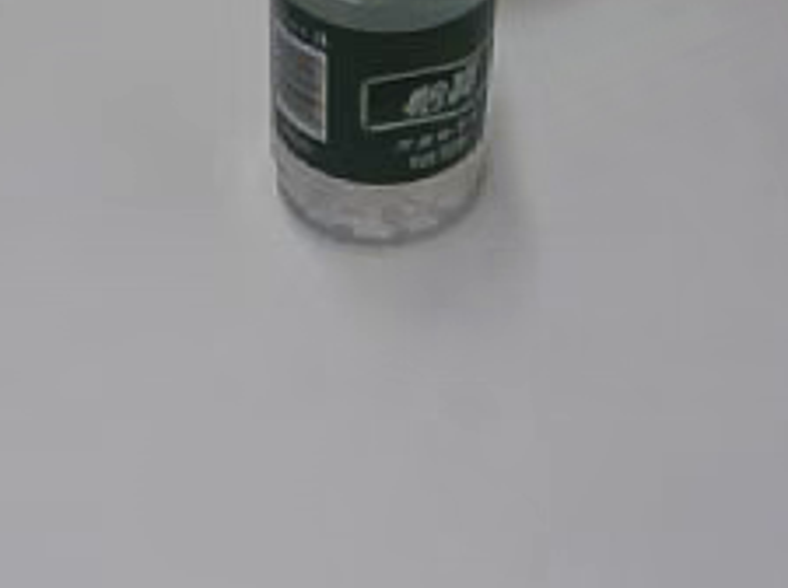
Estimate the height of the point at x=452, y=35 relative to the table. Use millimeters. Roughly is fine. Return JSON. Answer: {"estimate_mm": 71}
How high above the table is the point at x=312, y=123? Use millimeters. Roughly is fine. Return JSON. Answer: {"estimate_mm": 41}
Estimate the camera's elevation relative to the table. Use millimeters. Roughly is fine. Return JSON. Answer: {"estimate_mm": 348}
